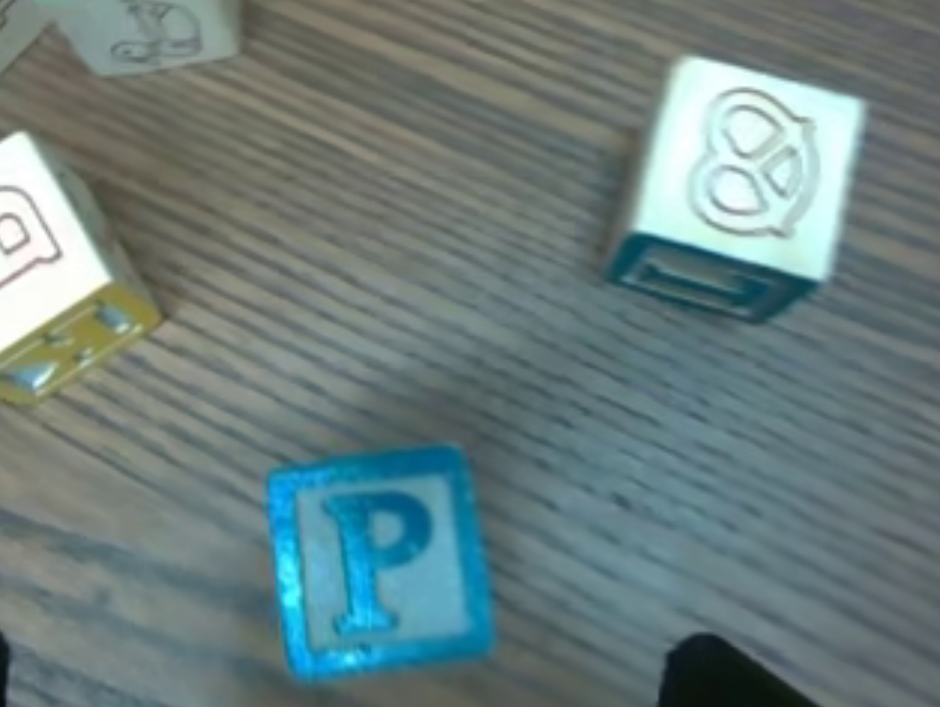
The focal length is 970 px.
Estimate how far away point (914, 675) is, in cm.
15.5
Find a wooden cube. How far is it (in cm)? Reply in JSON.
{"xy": [28, 298], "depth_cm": 14.8}
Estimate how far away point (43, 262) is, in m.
0.149
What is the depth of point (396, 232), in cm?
17.8
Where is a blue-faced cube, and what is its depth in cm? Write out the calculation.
Position in the image: (375, 513)
Edges: (364, 458), (393, 665)
Span in pixels = √((393 - 364)² + (665 - 458)²) = 209 px
Real span ≈ 2.9 cm
Distance from the camera = focal length · real span / span in pixels = 970 · 2.9 / 209 = 13.5 cm
